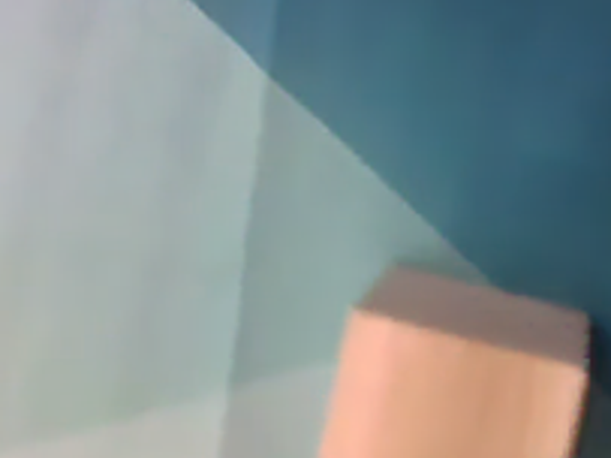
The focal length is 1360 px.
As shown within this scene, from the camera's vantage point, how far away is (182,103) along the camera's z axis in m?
0.384

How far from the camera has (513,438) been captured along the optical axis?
0.322m

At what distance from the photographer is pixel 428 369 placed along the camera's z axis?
32.3 cm

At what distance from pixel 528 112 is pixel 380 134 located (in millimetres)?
41

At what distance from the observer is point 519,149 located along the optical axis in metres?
0.367

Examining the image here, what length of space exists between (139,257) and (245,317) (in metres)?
0.033

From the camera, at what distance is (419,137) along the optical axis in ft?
1.220

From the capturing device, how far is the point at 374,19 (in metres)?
0.369

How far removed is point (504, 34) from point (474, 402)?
102 millimetres

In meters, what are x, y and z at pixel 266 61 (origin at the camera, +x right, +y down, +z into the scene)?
(-0.011, -0.045, 0.377)

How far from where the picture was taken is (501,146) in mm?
368

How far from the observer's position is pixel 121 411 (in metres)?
0.403

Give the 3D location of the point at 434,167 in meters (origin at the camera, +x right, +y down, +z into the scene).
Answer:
(0.035, -0.017, 0.372)

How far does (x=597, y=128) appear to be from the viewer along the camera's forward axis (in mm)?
361

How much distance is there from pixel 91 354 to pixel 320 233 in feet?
0.238

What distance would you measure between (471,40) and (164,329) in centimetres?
11.7

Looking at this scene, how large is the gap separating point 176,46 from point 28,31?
40mm

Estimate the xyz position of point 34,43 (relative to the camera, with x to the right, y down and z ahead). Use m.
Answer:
(-0.072, -0.051, 0.390)
